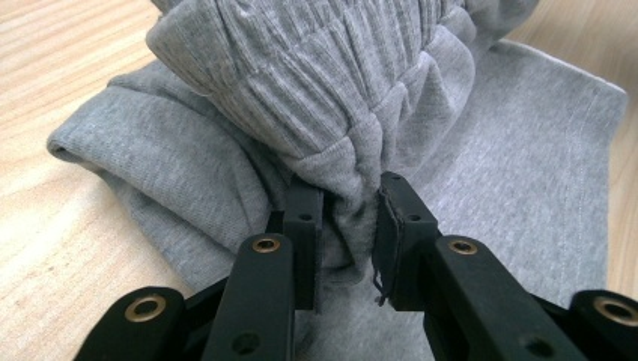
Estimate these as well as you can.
[request] What distance separates the ribbed waistband near x=331, y=83 from the camera, in cm? No need to be exact. Spell it out.
[reply] Eight centimetres.
[request] Which one is less deep in the scene, point x=33, y=172 or point x=431, y=273?
[reply] Point x=431, y=273.
[request] Looking at this photo, what's the depth of point x=160, y=256, in cm? No need to be exact. Spell it out.
[reply] Eleven centimetres.
[request] What depth does the camera see point x=119, y=30 at, in cm? No need to be exact. Spell it out.
[reply] Fifteen centimetres.
[request] Camera-to-point x=385, y=157 range, in cm? No need to be exact. Spell it out.
[reply] Ten centimetres.
